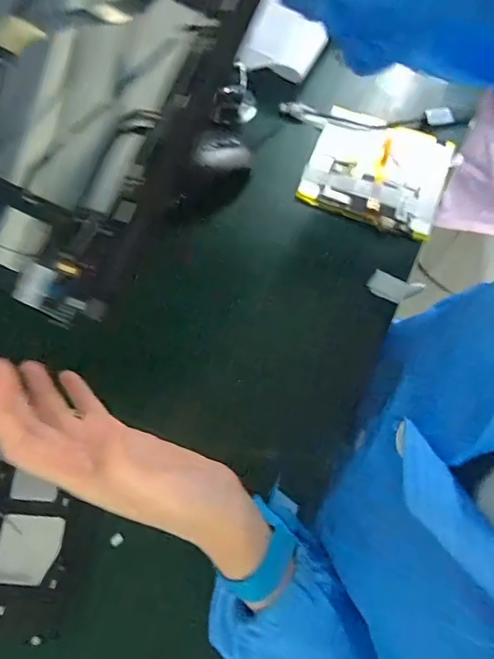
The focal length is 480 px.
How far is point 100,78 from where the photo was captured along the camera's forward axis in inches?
11.34

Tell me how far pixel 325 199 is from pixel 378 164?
0.232ft

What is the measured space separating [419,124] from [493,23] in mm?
189

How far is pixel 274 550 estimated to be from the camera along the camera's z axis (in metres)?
0.266

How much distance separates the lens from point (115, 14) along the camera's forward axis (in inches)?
10.44

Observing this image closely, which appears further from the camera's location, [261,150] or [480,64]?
[261,150]

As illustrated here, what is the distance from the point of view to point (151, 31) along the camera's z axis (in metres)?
0.279

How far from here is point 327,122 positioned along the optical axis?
0.494m

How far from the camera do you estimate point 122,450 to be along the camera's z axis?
10.38 inches

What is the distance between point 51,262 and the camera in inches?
10.45

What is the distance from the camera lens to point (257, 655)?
26.6 centimetres

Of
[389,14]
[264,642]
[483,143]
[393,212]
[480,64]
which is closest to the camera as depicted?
[264,642]

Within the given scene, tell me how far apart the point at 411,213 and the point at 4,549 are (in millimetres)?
430

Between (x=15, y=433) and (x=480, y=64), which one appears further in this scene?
(x=480, y=64)

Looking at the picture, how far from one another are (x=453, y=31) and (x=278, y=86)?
0.236 meters

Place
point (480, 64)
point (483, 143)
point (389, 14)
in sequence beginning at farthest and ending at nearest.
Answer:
point (483, 143)
point (480, 64)
point (389, 14)

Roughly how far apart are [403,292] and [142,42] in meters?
0.282

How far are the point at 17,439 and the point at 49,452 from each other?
16 mm

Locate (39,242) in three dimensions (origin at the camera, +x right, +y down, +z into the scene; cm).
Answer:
(-11.6, -4.8, 26.7)

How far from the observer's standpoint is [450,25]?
0.312 m

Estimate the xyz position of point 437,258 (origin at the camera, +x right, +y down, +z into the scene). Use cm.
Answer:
(46.7, -17.2, 117.0)

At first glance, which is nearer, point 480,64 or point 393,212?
point 480,64

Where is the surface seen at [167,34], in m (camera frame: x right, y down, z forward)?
(-0.046, -0.169, 0.275)
